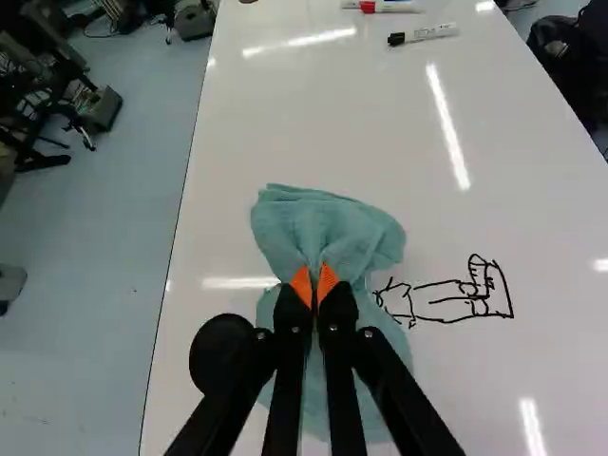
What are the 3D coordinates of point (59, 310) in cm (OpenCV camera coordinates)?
(-142.2, 41.1, 122.7)

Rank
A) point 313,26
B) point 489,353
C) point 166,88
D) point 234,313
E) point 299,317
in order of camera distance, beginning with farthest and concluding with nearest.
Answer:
point 166,88 → point 313,26 → point 234,313 → point 489,353 → point 299,317

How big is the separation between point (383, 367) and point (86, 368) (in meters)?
1.62

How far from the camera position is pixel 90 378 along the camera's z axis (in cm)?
106.0

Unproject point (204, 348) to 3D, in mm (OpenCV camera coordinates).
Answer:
(-122, 126, 255)

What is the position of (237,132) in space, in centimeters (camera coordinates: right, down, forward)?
(-12.6, -17.3, 37.4)

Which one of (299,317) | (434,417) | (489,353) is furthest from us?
(489,353)

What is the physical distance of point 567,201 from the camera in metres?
0.26

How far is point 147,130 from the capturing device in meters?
1.66

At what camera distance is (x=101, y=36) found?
247.9 centimetres

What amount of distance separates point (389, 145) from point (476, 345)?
26.3 centimetres

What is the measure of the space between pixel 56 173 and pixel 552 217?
2.70 metres

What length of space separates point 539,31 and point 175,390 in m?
1.59

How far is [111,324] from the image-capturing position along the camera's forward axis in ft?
3.77

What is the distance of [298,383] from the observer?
0.324ft

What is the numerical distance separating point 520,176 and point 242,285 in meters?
0.37

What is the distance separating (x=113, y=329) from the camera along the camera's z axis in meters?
1.14

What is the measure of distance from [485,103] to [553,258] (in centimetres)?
23.7

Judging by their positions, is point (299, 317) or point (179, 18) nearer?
point (299, 317)

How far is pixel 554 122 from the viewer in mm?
298

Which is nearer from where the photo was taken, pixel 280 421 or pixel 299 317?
pixel 280 421

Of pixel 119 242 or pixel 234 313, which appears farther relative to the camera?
pixel 119 242

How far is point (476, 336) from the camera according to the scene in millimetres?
220
